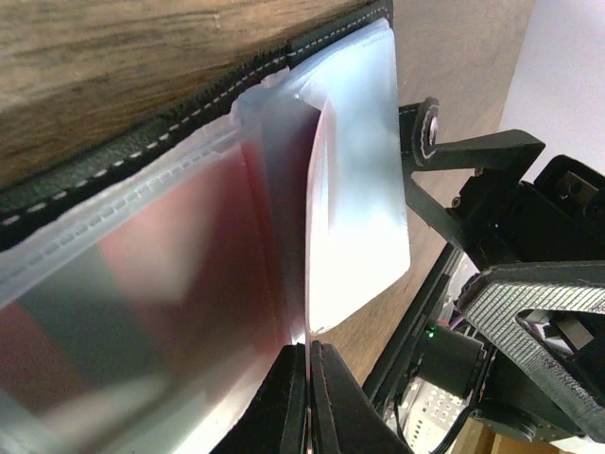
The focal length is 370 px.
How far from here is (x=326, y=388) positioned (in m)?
0.068

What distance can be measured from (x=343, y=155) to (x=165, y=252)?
0.206 ft

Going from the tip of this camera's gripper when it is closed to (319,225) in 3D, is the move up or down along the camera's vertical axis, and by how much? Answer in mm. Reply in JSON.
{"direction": "up", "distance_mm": 36}

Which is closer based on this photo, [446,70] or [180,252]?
[180,252]

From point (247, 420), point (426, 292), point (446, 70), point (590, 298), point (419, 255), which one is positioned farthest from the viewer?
point (426, 292)

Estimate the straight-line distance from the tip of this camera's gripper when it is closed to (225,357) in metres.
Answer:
0.023

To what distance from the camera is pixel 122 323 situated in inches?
2.66

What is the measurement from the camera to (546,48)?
465 mm

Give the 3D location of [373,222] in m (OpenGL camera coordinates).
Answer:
(0.026, 0.003, -0.140)

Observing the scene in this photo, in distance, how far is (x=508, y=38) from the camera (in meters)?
0.343

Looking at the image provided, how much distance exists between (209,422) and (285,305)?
0.040 m

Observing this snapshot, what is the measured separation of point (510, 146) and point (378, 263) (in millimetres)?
86

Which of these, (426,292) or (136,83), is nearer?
(136,83)

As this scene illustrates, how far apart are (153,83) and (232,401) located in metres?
0.090

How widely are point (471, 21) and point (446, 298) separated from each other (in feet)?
1.104

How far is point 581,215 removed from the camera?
0.161 m

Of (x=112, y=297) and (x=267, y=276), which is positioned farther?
(x=267, y=276)

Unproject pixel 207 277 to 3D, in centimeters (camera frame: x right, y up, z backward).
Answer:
(-2.2, -1.1, -8.4)

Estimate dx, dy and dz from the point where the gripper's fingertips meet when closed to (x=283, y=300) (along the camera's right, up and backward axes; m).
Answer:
(-0.008, 0.013, -0.020)

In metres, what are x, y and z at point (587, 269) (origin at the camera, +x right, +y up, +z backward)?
(0.077, -0.011, -0.100)

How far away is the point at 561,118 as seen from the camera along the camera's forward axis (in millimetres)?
493

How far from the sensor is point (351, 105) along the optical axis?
0.107 meters

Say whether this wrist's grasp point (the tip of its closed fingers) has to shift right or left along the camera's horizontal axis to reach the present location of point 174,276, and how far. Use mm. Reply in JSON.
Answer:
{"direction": "left", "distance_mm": 27}

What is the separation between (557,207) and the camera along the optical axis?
0.566ft

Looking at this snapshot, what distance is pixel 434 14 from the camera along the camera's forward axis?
16.7 centimetres

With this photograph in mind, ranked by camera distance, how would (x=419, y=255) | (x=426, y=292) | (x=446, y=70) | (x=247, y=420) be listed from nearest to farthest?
(x=247, y=420) → (x=446, y=70) → (x=419, y=255) → (x=426, y=292)
